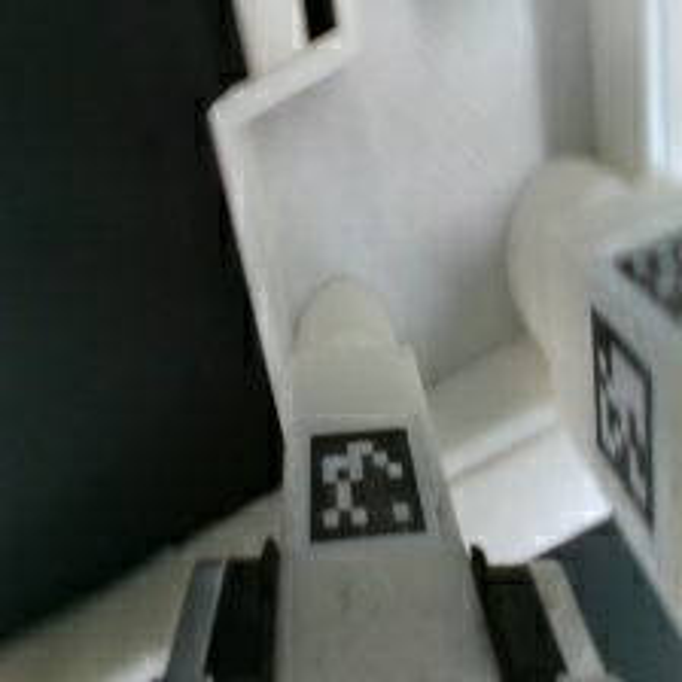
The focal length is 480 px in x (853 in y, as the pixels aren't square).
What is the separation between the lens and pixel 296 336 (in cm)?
14.4

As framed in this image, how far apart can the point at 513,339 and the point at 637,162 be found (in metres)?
0.044

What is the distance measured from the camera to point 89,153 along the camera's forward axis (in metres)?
0.136

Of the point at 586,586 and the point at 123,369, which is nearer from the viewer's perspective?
the point at 123,369

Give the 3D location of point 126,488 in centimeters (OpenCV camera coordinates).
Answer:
(-7.2, 2.8, 15.8)

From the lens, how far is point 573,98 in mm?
138

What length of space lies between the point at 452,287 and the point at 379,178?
1.18 inches

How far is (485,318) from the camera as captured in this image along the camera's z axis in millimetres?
151

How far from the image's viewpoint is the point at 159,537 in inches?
6.39

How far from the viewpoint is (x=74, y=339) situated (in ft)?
0.483

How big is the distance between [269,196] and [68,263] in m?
0.060

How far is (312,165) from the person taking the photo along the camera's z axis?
0.456 ft

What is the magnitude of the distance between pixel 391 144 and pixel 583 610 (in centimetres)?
12.0

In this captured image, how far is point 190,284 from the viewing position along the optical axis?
5.71 inches

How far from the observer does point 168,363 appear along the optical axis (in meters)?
0.150

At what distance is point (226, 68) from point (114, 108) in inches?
1.26

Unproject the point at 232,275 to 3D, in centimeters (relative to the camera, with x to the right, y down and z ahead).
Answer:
(-3.4, -1.0, 14.5)

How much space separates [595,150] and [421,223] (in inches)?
2.02

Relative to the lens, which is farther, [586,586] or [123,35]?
[586,586]

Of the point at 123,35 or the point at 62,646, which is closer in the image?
the point at 123,35

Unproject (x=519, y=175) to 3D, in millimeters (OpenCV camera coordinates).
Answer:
(51, -27, 142)
